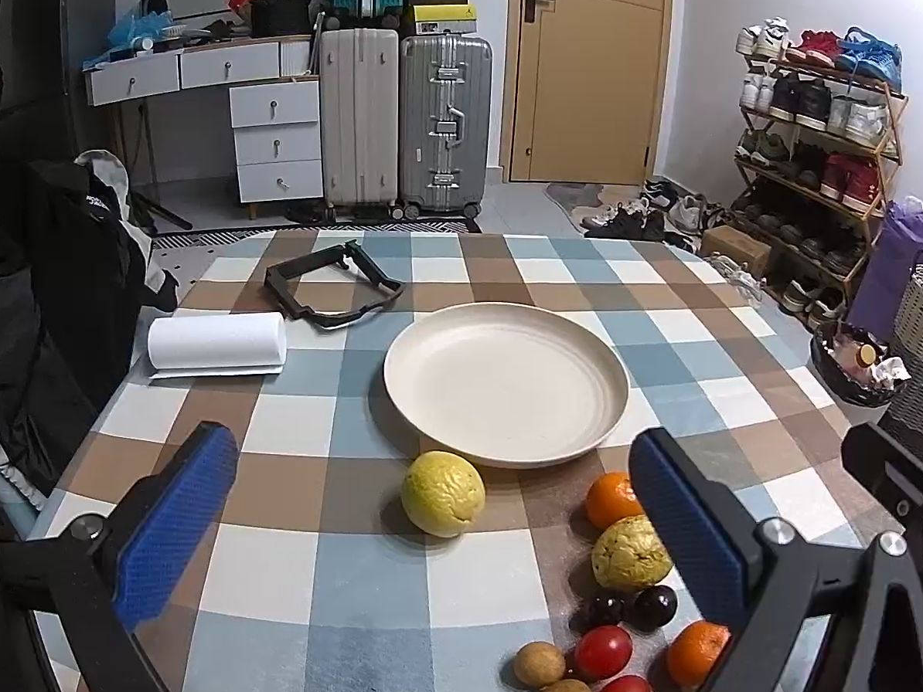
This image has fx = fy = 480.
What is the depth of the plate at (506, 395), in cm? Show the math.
Physical size ≈ 23.5 cm
Opposite edges: (383, 368), (627, 403)
Apparent size = sqrt((627 - 383)^2 + (403 - 368)^2) = 246 px
Depth = focal length * physical size / apparent size = 480 * 23.5 / 246 = 45.9 cm
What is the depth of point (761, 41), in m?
1.464
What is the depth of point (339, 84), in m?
1.817
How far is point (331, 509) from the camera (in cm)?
33.3
